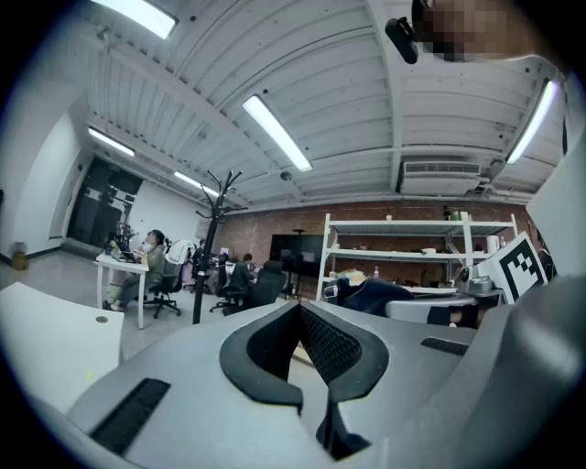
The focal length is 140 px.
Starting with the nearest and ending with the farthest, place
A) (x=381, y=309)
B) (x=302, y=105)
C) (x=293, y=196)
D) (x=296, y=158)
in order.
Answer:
(x=381, y=309), (x=302, y=105), (x=296, y=158), (x=293, y=196)

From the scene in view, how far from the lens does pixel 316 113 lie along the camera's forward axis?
4.566ft

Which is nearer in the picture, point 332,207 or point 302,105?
point 302,105

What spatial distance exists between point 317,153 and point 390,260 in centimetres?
217.5

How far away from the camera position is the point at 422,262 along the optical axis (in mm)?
1787

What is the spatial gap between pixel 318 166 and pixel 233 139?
148.8 cm

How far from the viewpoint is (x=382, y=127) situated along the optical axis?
53.51 inches

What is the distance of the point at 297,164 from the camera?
6.121 feet

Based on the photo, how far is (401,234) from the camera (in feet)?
6.72

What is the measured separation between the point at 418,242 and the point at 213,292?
4.54 meters

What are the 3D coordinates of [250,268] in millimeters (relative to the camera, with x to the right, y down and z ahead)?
(-1186, 907, 3396)

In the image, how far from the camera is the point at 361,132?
1531mm

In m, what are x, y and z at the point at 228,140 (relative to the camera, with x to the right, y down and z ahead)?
(-1.168, -1.596, 1.971)

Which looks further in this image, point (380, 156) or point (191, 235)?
point (191, 235)

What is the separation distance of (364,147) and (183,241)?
10.579 feet

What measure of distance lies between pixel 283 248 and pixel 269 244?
88.1 cm

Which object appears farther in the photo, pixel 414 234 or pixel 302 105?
pixel 414 234

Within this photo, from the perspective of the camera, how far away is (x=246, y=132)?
70.66 inches

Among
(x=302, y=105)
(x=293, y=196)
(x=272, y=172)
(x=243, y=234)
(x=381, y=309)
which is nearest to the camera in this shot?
(x=381, y=309)

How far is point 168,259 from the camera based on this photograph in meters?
1.77

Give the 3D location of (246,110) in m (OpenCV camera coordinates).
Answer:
(-0.509, -1.260, 1.091)

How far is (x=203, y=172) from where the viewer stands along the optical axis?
2983 mm

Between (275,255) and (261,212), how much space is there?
1717mm
